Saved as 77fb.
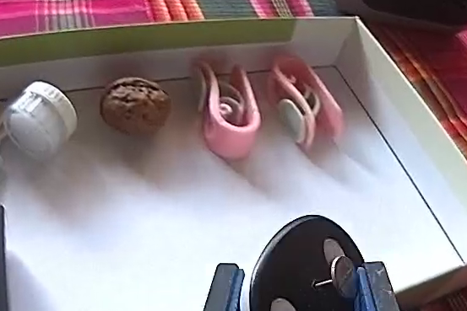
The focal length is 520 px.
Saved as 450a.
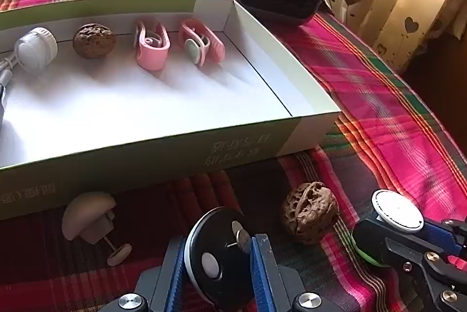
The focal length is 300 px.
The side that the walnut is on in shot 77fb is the left.
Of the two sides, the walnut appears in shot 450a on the right.
